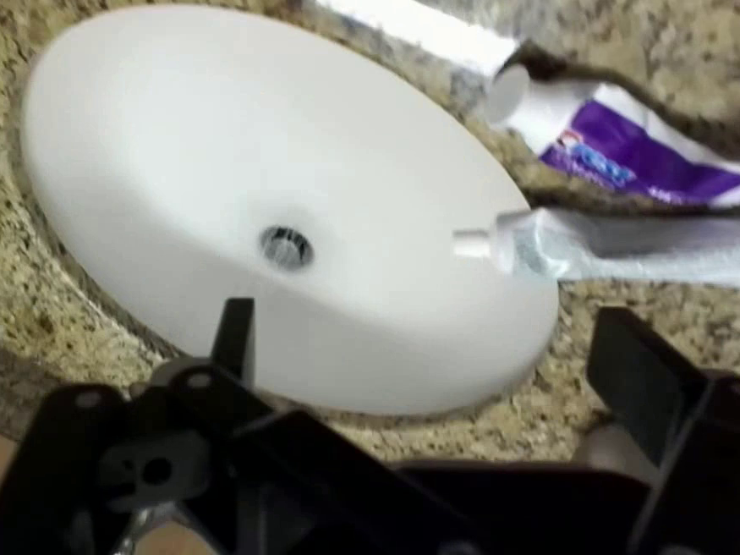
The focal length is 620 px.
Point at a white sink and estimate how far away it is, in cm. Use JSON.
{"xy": [178, 114], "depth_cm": 41.1}
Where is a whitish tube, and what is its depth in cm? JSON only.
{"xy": [660, 250], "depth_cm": 32.0}
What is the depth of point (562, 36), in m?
0.298
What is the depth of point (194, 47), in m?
0.370
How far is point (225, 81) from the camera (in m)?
0.381
